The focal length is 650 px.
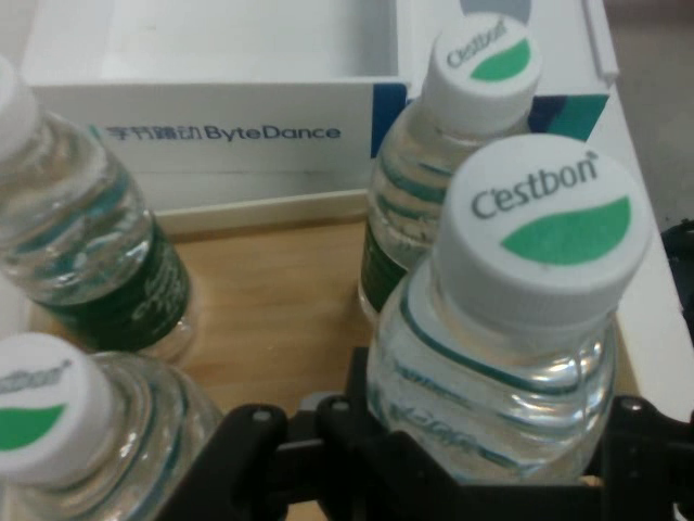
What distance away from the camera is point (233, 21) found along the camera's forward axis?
0.452 m

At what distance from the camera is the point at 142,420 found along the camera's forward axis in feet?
0.599

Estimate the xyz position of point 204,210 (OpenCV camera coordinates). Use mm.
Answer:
(-79, -27, 362)

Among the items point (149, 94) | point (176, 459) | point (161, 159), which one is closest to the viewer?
point (176, 459)

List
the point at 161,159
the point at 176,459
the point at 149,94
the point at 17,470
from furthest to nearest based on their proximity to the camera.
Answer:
the point at 161,159 > the point at 149,94 > the point at 176,459 > the point at 17,470

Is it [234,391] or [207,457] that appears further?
[234,391]

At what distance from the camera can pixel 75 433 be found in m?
0.148

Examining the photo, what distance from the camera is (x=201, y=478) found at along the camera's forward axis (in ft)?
0.349

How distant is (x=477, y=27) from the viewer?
193 millimetres

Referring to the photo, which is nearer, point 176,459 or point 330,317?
point 176,459

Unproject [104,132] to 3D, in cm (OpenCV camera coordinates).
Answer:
(-13.3, -6.9, 36.1)

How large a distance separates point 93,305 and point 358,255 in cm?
15.3

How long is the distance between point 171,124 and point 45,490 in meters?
0.233

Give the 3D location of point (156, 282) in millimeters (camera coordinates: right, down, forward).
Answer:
(-83, 10, 286)

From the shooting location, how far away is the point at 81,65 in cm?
40.7

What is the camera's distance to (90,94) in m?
0.333

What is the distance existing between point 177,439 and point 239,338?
0.518ft

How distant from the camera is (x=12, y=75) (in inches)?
7.76

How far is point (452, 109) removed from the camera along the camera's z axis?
0.638 feet

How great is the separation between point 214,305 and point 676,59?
3.677 ft

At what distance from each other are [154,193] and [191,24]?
0.134 meters

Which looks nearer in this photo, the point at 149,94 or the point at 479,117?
the point at 479,117

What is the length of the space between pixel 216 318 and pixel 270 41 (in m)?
0.201
